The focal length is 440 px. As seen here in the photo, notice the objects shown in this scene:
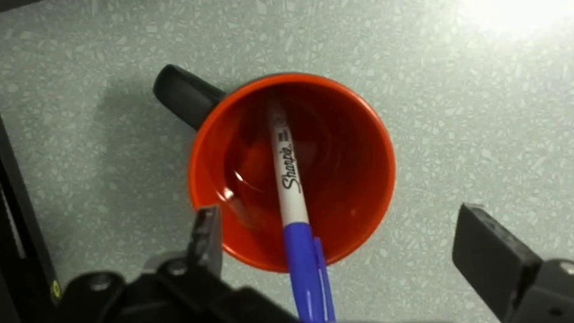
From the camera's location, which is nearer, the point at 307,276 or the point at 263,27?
the point at 307,276

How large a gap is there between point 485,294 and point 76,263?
244 millimetres

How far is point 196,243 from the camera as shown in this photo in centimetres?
12.9

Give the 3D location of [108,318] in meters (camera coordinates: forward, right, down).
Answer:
(0.094, -0.039, 0.034)

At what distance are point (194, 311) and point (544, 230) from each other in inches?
11.08

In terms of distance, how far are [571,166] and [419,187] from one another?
0.096m

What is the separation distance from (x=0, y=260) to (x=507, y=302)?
0.780ft

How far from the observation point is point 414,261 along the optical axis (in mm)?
302

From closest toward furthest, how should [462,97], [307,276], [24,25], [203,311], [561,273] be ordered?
[203,311] → [561,273] → [307,276] → [24,25] → [462,97]

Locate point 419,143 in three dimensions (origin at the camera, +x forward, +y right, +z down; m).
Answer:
(0.283, 0.082, -0.011)

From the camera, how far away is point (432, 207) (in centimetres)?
29.4

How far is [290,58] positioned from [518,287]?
0.177 meters

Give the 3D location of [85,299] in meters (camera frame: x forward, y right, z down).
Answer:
(0.099, -0.047, 0.032)

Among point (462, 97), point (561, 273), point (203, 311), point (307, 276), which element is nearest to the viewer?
point (203, 311)

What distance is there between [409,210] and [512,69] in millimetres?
104

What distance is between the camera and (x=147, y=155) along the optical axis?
0.269 m

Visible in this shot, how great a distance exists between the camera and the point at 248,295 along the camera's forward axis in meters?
0.097

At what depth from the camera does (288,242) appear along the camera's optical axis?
0.642 ft

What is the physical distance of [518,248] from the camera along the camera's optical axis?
132 millimetres

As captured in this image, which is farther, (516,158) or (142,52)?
(516,158)

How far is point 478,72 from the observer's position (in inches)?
10.88

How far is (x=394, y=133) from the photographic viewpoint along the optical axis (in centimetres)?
28.1

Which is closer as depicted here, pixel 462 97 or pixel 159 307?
pixel 159 307
